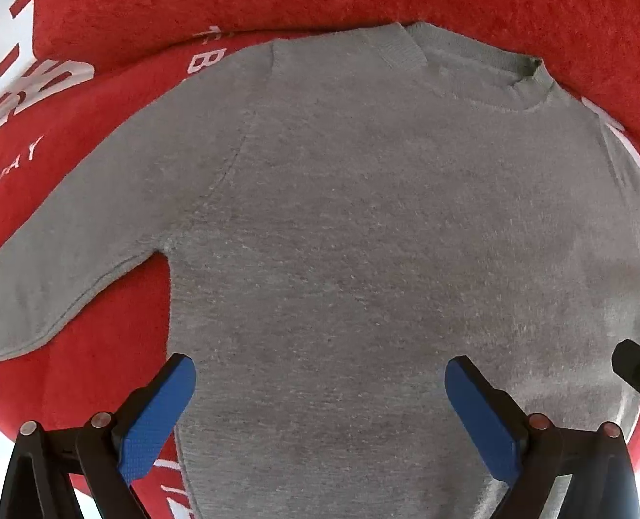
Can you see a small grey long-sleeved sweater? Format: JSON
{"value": true}
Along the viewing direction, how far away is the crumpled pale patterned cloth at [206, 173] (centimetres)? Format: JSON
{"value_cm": null}
